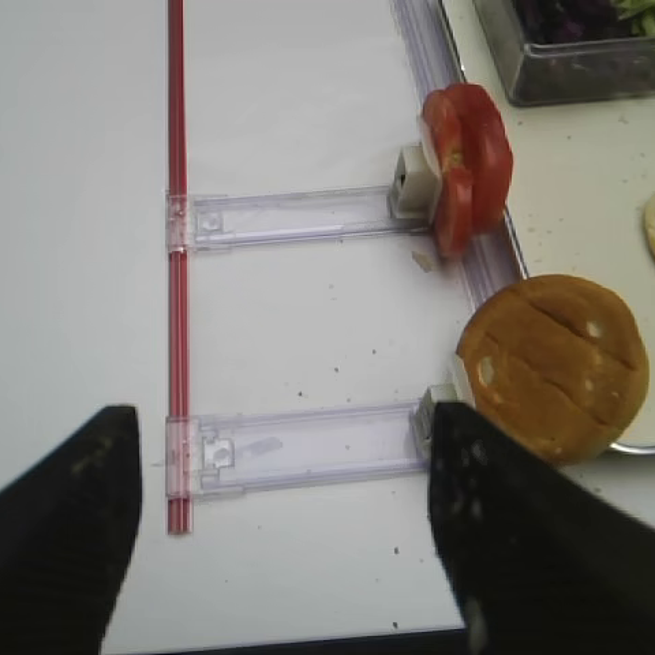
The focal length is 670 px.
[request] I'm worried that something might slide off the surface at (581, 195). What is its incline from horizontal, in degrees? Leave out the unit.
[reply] 1
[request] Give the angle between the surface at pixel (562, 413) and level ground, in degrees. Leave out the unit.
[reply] 45
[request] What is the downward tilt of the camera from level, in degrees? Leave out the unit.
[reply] 63
